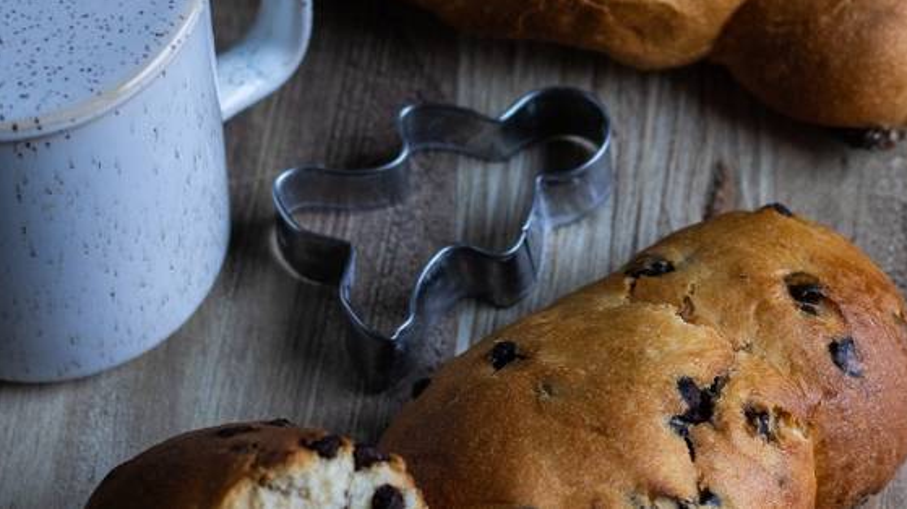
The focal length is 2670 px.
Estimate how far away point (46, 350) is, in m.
0.549
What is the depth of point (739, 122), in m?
0.609
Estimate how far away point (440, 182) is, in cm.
59.9
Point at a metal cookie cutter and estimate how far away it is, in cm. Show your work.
Location: (451, 260)
Edges: (305, 279), (607, 120)
Size in pixels = √((607 - 305)² + (279 - 120)²) = 341 px
Physical size ≈ 7.5 cm
Depth = focal length × physical size / size in pixels = 2670 × 7.5 / 341 = 58.7 cm
